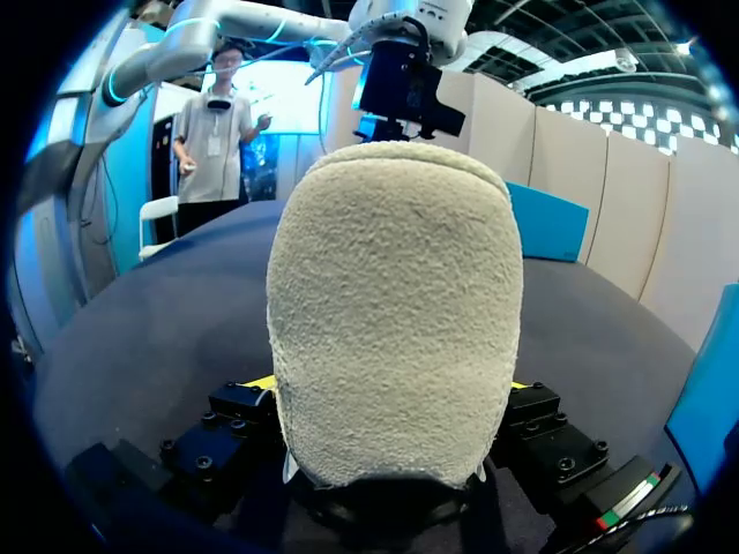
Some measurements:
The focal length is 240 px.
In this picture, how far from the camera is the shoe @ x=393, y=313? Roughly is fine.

Approx. 5 centimeters

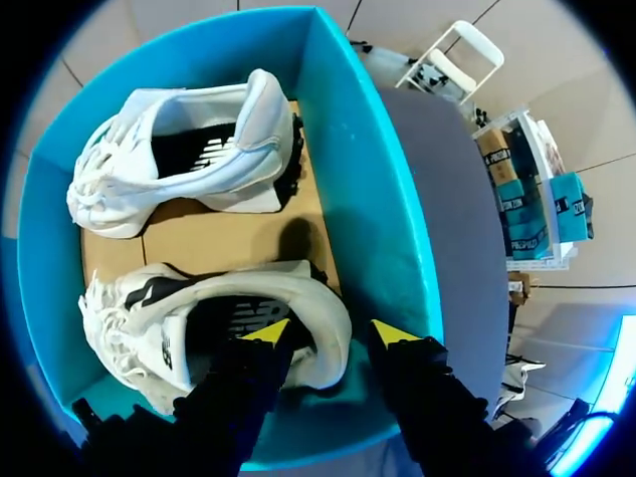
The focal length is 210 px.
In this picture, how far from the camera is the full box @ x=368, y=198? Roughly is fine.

Approx. 11 centimeters

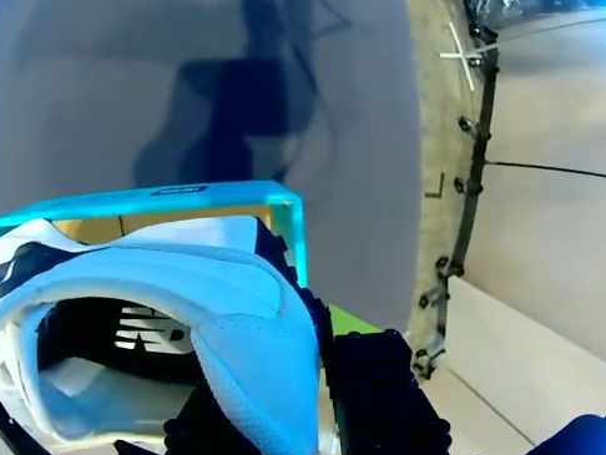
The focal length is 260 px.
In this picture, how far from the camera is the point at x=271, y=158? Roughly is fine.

Approx. 33 centimeters

